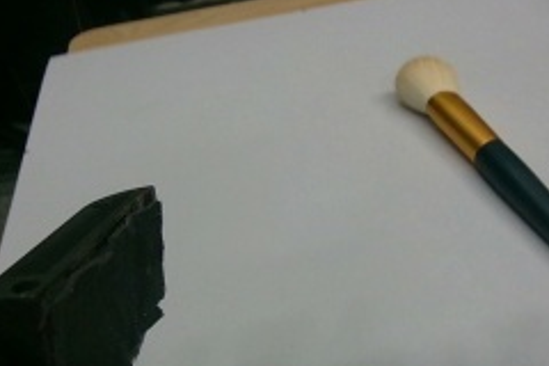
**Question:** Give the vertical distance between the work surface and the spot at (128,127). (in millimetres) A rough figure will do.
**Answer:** Measured up from the work surface, the spot at (128,127) is at 0 mm.

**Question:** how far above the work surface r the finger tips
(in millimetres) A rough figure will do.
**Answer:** The fingertips are 79 mm off the work surface.

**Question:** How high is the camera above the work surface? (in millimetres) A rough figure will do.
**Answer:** The lens's height over the work surface is 162 mm.

